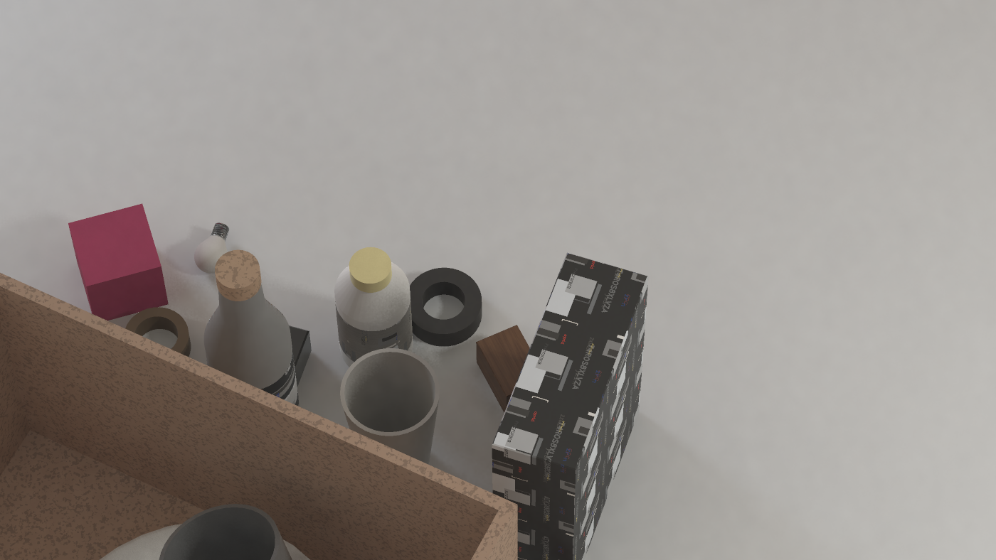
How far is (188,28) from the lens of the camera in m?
2.556

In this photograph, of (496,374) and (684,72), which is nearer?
(496,374)

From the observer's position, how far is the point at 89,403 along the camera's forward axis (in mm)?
2281

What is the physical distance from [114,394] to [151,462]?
8.8 centimetres

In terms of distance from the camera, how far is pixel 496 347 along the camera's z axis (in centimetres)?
237.5

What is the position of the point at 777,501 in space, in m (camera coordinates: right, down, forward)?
(0.201, 0.159, 2.348)

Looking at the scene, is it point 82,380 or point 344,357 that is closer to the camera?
point 82,380

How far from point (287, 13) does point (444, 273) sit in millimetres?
278

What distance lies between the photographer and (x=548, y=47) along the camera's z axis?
2.545m

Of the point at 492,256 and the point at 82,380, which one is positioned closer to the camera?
the point at 82,380

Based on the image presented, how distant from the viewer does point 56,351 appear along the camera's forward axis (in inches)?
87.87

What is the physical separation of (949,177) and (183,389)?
0.648 meters

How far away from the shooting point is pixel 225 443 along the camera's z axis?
2.223 meters

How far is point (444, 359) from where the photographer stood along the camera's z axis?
94.76 inches

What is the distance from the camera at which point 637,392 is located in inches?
92.15

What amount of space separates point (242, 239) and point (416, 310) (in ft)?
0.499

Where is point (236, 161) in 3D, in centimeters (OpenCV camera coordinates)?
(-19.9, -9.0, 249.4)
